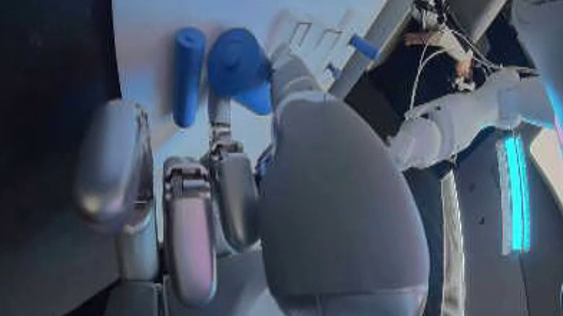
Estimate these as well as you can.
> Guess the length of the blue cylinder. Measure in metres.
0.05
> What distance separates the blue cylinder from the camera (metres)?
0.08
